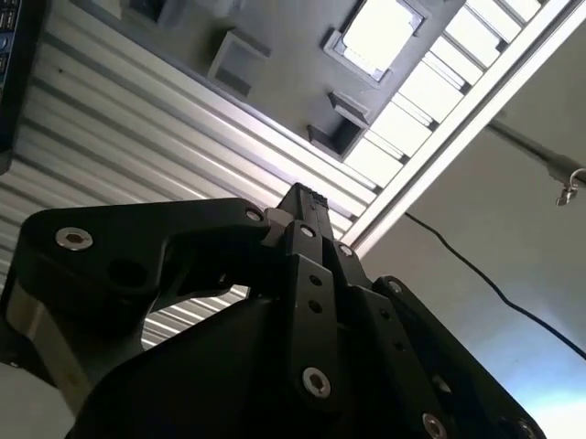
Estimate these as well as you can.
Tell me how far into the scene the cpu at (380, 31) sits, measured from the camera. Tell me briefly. 27.1 centimetres, roughly.
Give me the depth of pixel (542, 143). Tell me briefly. I'd estimate 122.3 centimetres.
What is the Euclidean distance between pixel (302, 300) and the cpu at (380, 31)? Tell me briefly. About 25.6 centimetres apart.
